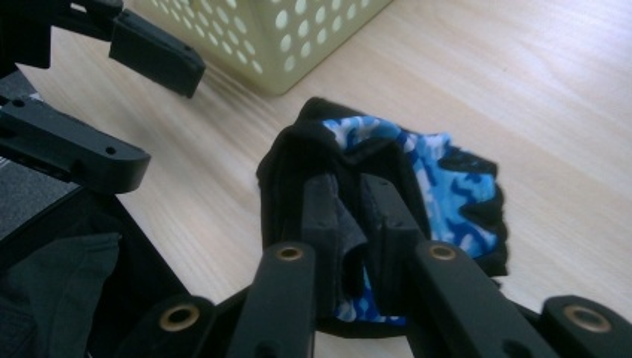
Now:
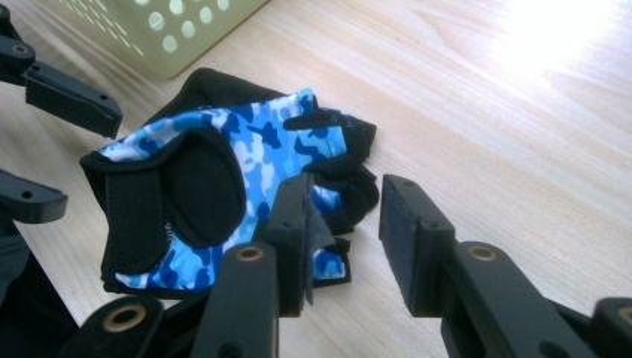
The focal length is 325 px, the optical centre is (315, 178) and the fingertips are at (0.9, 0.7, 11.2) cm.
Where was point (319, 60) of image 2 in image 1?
[429, 86]
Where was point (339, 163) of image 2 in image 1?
[488, 207]
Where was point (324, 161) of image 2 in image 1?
[476, 204]
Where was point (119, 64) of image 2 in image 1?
[226, 78]
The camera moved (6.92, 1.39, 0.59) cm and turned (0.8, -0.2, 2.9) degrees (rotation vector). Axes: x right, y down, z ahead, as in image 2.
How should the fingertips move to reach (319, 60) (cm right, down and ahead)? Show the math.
In image 1: (429, 86)
Lens distortion: small
Without the rotation = (429, 86) rotated by (-0.8, 0.2, -2.9) degrees = (425, 85)
Parallax in x = 425 - 319 = 106 px
Pixels from centre = 425 - 315 = 110 px
Depth = (focal length × move right - pixels from centre × move ahead) / parallax = (325 × 6.92 - 110 × 0.59) / 106 = (2249 - 64.9) / 106 = 2184.1 / 106 = 20.6 cm
Right of the camera = (x - centre x) × depth / focal length = (319 - 315) × 20.6 / 325 = 0.3 cm
Down from the camera = (y - centre y) × depth / focal length = (60 - 178) × 20.6 / 325 = -7.5 cm
From the fingertips = (right, down, depth) - fingertips = (0.3, -7.5, 20.6) - (0.9, 0.7, 11.2) = (-0.6, -8.2, 9.4) cm
Between the fingers? no
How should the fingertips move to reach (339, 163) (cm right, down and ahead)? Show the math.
In image 1: (488, 207)
Lens distortion: small
Without the rotation = (488, 207) rotated by (-0.8, 0.2, -2.9) degrees = (491, 203)
Parallax in x = 491 - 339 = 152 px
Pixels from centre = 491 - 315 = 176 px
Depth = (focal length × move right - pixels from centre × move ahead) / parallax = (325 × 6.92 - 176 × 0.59) / 152 = (2249 - 103.84) / 152 = 2145.16 / 152 = 14.1 cm
Right of the camera = (x - centre x) × depth / focal length = (339 - 315) × 14.1 / 325 = 1.0 cm
Down from the camera = (y - centre y) × depth / focal length = (163 - 178) × 14.1 / 325 = -0.7 cm
From the fingertips = (right, down, depth) - fingertips = (1.0, -0.7, 14.1) - (0.9, 0.7, 11.2) = (0.1, -1.4, 2.9) cm
Between the fingers? no
